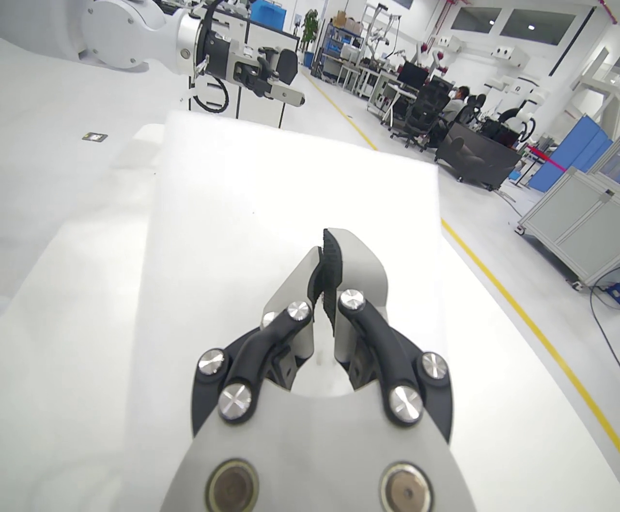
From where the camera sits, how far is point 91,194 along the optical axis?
28.7cm

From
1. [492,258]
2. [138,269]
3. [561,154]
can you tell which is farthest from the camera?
[561,154]

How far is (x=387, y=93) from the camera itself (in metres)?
4.01

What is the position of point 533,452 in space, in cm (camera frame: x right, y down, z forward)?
(21.6, 20.2, 19.4)

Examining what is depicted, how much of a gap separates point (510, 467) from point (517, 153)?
13.741ft

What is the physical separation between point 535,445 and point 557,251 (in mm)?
2969

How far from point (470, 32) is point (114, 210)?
8257 millimetres

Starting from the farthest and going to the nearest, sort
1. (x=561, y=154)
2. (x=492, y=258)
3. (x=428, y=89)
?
(x=561, y=154)
(x=428, y=89)
(x=492, y=258)

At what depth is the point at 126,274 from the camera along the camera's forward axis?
22.3 centimetres

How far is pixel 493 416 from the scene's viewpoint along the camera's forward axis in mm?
214

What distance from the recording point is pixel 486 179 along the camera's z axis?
3327 mm

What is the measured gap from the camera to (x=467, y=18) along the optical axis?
16.690 ft

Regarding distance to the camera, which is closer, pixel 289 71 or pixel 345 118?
pixel 289 71

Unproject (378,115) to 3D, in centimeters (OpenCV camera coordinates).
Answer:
(130.6, -250.4, 442.7)

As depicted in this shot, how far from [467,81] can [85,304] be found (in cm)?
775.2

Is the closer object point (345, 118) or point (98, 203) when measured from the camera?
point (98, 203)

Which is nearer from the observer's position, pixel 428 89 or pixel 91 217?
pixel 91 217

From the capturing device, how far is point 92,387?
151mm

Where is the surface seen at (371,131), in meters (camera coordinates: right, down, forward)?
(0.943, -1.760, 3.569)

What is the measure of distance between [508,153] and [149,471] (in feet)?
14.11

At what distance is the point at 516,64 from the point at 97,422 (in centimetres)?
770.8

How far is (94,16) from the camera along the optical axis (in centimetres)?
22.1

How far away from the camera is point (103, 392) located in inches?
5.93
